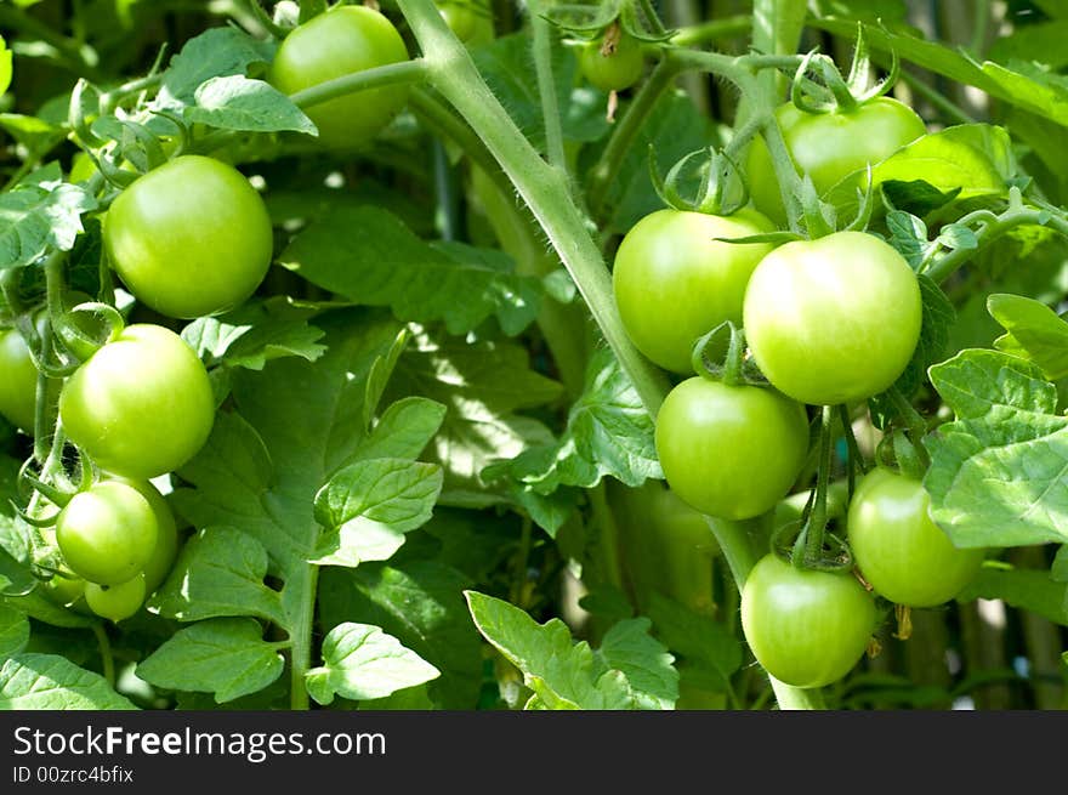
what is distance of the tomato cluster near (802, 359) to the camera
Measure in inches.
Around 25.6 inches
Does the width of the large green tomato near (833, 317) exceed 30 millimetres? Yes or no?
Yes
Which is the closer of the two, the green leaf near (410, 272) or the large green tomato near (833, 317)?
The large green tomato
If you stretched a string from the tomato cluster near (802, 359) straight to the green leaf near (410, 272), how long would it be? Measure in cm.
Around 29.1 centimetres
